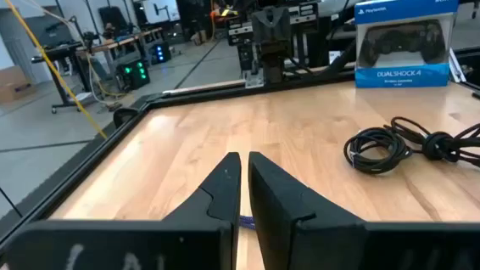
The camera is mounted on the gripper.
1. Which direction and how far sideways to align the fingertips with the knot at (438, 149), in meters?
Centering the tool tip on the knot at (438, 149) calls for a sideways translation of 0.268 m right.
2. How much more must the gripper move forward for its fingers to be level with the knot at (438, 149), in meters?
The approach-axis offset between the TCP and the knot at (438, 149) is 0.214 m.
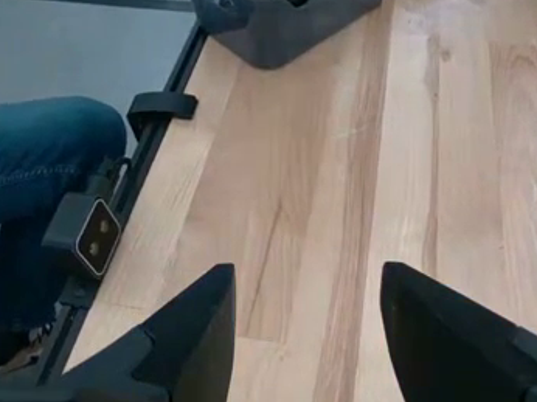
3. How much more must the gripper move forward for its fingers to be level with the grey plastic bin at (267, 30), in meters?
The approach-axis offset between the TCP and the grey plastic bin is 0.376 m.
